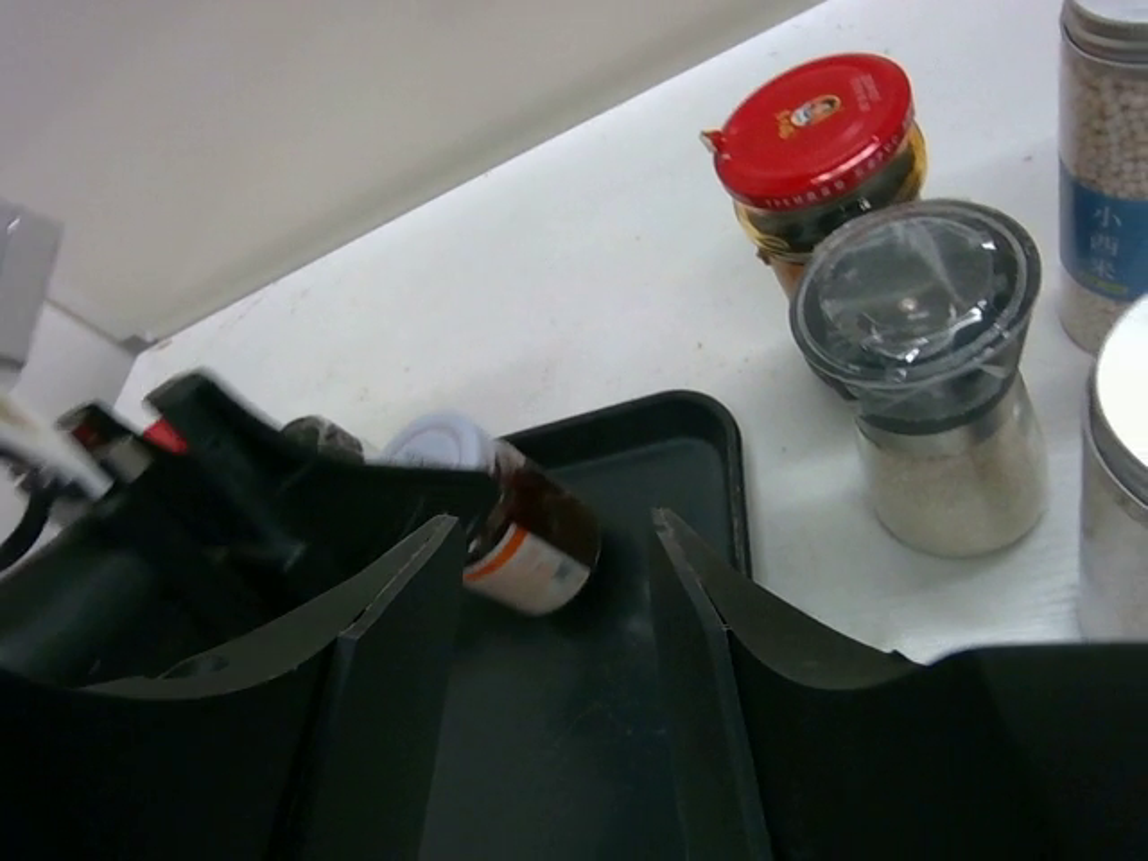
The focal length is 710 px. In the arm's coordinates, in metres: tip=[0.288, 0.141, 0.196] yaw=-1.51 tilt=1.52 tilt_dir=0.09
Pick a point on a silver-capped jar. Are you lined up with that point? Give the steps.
Silver-capped jar: at (1114, 494)
Where the gripper would land if it went straight down: (803, 720)
Offset right in the image ≈ 0.102 m
Offset up in the image ≈ -0.001 m
Image right, in the arm's axes = (cos(yaw), sin(yaw)) = (cos(-1.51), sin(-1.51)) = (0.061, -0.998)
Image up, in the arm's axes = (-sin(yaw), cos(yaw)) = (0.998, 0.061)
Move = offset right × image right + offset up × image up = 0.102 × (0.061, -0.998) + (-0.001) × (0.998, 0.061) = (0.005, -0.102) m
Goal = tip + move = (0.288, 0.141) + (0.005, -0.102) = (0.293, 0.039) m
Distance to move = √(0.005² + (-0.102)²) = 0.102 m
Lined up (within 0.02 m)? 0.102 ≥ 0.02, so no
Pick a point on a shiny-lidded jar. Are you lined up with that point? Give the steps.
Shiny-lidded jar: at (822, 147)
Where the gripper would land if it went straight down: (803, 720)
Offset right in the image ≈ 0.076 m
Offset up in the image ≈ 0.134 m
Image right, in the arm's axes = (cos(yaw), sin(yaw)) = (cos(-1.51), sin(-1.51)) = (0.061, -0.998)
Image up, in the arm's axes = (-sin(yaw), cos(yaw)) = (0.998, 0.061)
Move = offset right × image right + offset up × image up = 0.076 × (0.061, -0.998) + 0.134 × (0.998, 0.061) = (0.138, -0.068) m
Goal = tip + move = (0.288, 0.141) + (0.138, -0.068) = (0.426, 0.073) m
Distance to move = √(0.138² + (-0.068)²) = 0.154 m
Lined up (within 0.02 m)? 0.154 ≥ 0.02, so no
